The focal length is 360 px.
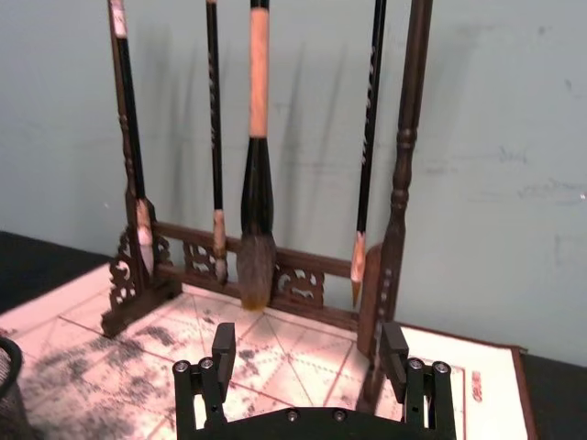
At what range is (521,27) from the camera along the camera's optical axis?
285 millimetres

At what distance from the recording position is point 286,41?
356mm

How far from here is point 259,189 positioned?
26.5 cm

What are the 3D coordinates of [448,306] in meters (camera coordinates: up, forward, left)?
(-0.088, 0.366, -0.160)

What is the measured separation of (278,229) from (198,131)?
0.148m

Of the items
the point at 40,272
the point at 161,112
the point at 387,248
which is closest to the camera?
the point at 387,248

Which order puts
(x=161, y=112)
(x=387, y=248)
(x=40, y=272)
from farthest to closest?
1. (x=40, y=272)
2. (x=161, y=112)
3. (x=387, y=248)

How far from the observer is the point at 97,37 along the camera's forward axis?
440mm

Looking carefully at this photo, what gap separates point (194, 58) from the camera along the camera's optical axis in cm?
39.6

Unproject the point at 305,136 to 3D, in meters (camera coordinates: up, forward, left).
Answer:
(0.087, 0.376, -0.015)

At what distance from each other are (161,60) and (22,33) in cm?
22.9

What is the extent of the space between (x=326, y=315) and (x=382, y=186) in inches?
5.65

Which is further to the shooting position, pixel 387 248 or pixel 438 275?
pixel 438 275

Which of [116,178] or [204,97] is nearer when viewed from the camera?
[204,97]

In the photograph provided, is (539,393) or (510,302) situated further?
(510,302)

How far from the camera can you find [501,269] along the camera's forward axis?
340 millimetres

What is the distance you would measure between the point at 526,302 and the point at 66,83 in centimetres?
60.0

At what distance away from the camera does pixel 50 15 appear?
0.454 metres

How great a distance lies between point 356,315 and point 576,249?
0.675 ft

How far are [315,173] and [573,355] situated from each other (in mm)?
301

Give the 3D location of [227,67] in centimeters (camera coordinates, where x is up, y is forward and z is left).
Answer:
(16.4, 38.6, 6.9)

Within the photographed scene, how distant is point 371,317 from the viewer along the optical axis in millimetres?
264

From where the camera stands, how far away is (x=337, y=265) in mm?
276
